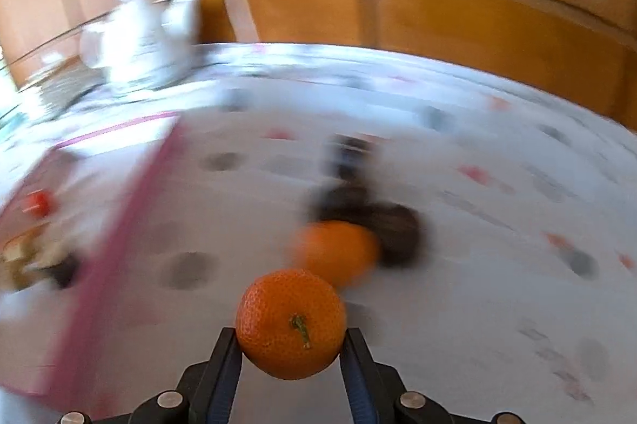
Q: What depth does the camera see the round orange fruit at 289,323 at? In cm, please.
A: Around 10.2 centimeters.
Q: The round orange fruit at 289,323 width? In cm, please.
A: Roughly 3.7 centimeters.
